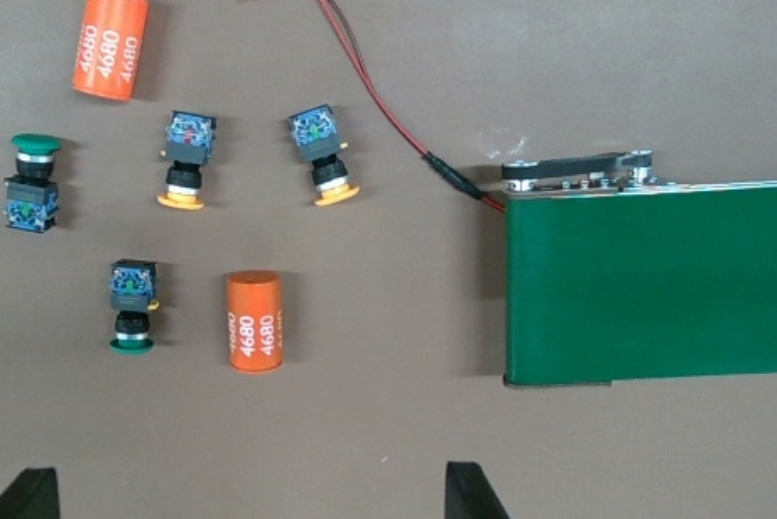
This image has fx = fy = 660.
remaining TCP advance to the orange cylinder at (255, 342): 38 centimetres
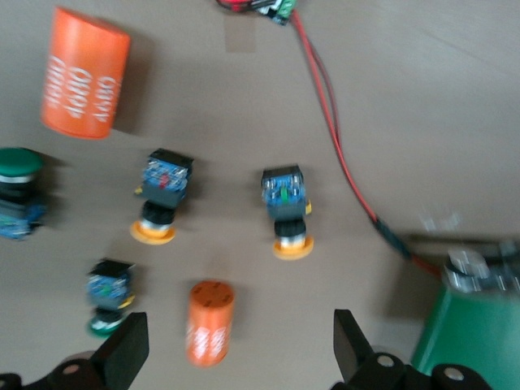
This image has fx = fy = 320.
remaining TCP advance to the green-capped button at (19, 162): 11 centimetres
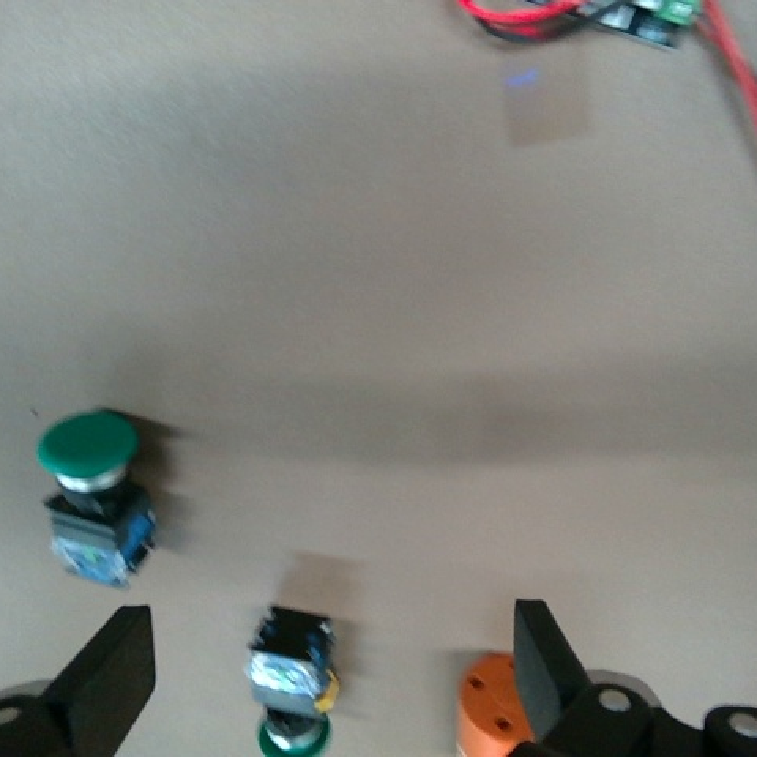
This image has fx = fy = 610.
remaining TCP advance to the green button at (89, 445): 9 centimetres
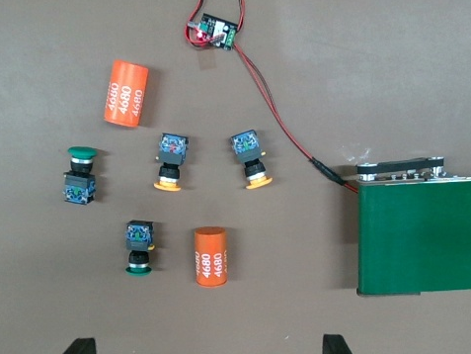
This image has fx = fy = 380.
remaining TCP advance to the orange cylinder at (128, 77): 35 centimetres
